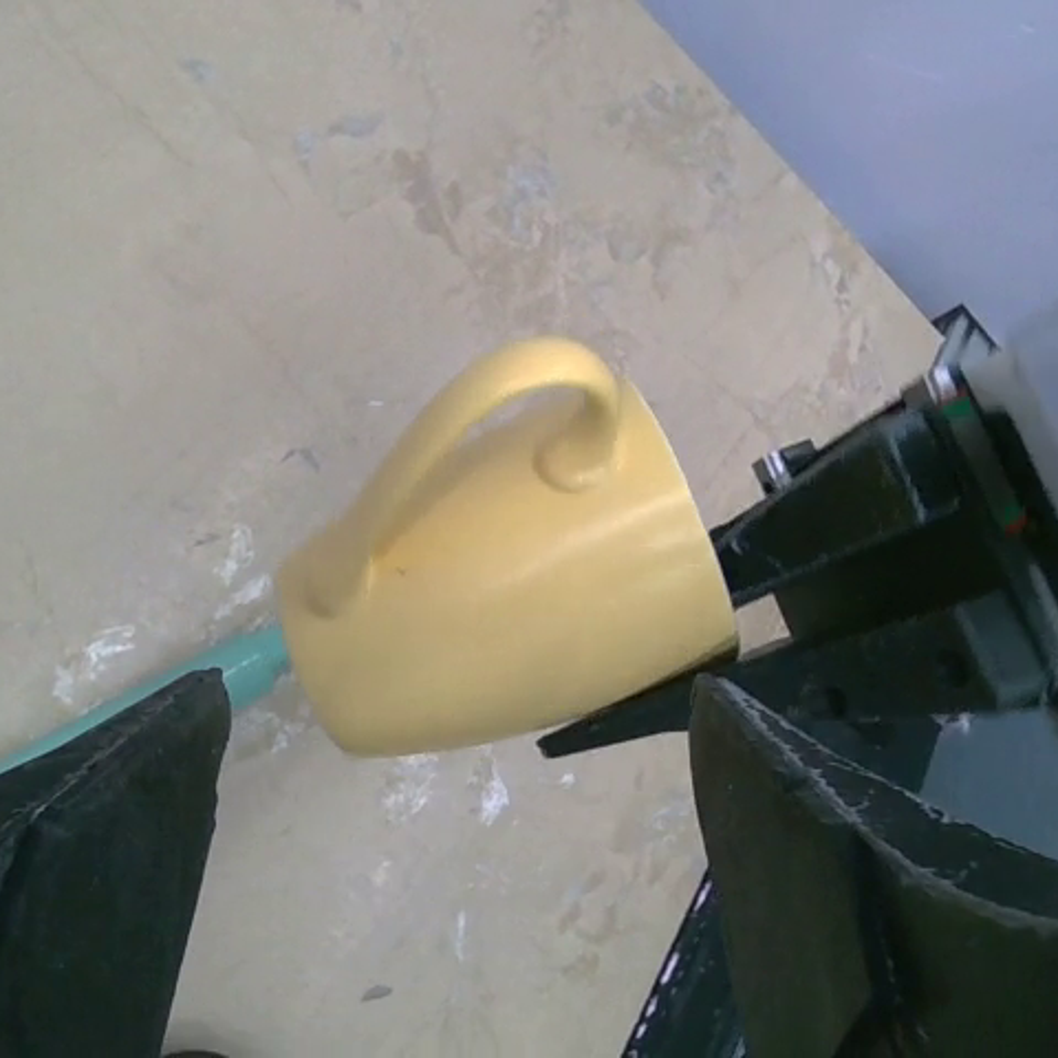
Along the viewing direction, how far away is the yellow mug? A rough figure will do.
21 centimetres.
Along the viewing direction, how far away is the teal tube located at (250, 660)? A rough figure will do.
44 centimetres.
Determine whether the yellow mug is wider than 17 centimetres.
No.
